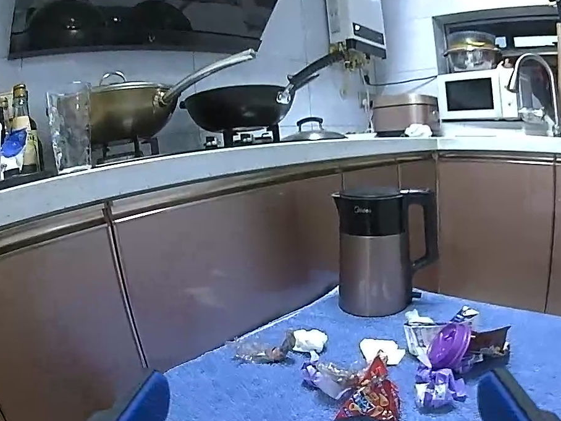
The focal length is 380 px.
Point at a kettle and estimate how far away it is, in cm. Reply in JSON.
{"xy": [375, 263], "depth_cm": 71.9}
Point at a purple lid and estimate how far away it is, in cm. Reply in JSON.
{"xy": [451, 344], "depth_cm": 50.1}
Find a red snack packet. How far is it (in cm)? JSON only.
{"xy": [375, 400], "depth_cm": 44.3}
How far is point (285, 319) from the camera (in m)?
0.754
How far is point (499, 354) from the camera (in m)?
0.510
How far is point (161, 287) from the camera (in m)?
0.567
